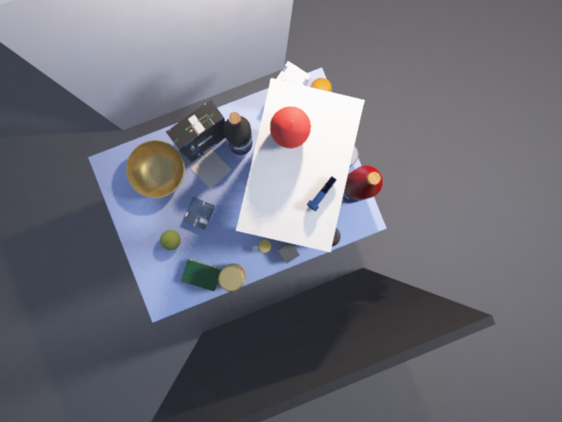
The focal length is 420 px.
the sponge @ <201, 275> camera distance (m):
1.28
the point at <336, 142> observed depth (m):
0.87
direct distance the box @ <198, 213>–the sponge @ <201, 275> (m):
0.19
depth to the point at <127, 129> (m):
1.96
